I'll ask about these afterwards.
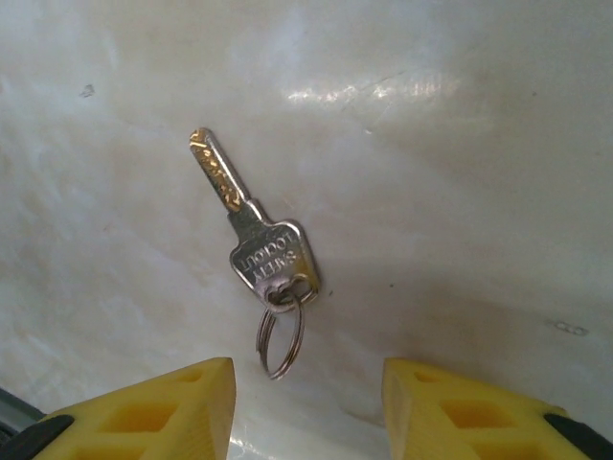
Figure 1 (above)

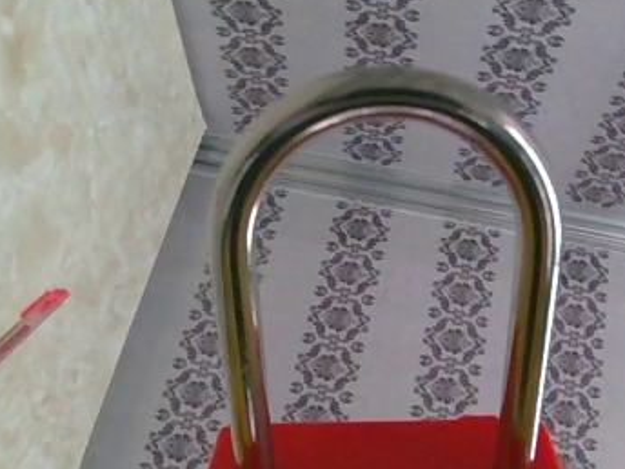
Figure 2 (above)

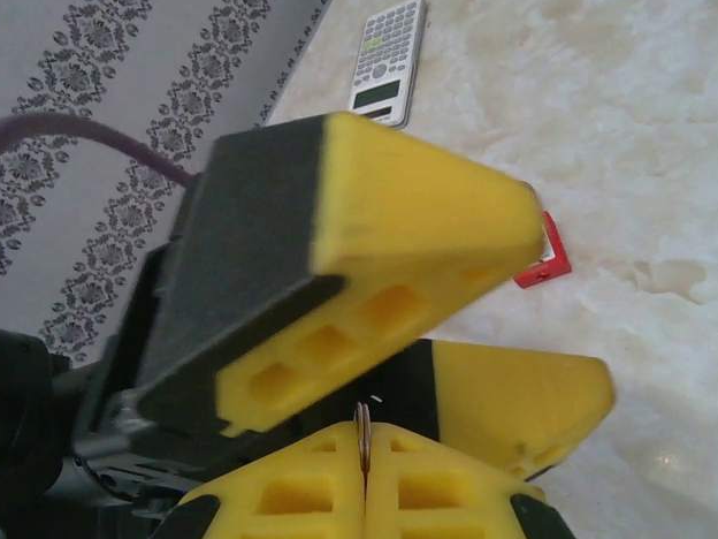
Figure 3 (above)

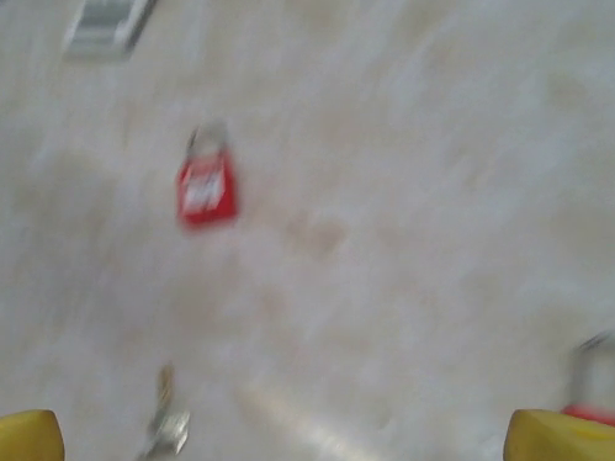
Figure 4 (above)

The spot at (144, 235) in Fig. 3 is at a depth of 0.64 m.
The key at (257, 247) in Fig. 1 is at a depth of 0.10 m.
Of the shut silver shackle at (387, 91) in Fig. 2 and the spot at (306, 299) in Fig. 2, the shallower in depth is the shut silver shackle at (387, 91) in Fig. 2.
